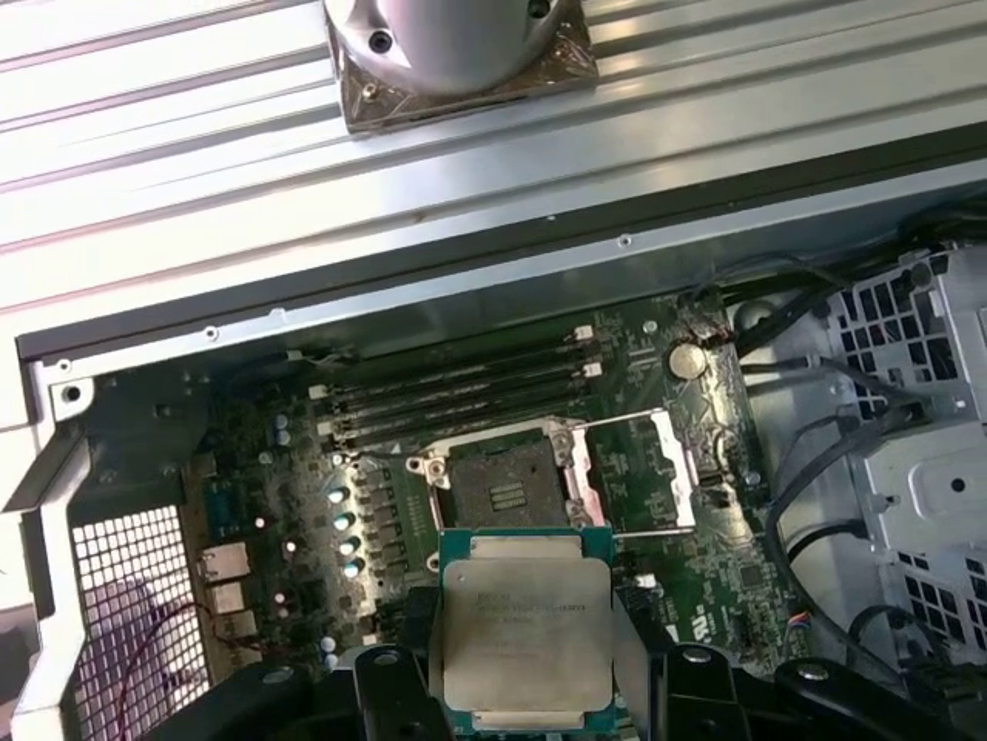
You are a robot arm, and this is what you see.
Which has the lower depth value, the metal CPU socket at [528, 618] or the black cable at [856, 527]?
metal CPU socket
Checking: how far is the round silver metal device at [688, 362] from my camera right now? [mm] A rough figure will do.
338
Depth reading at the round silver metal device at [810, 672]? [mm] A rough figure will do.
105
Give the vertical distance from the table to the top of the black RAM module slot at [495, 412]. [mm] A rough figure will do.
19
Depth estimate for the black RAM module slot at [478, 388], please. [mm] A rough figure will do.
343
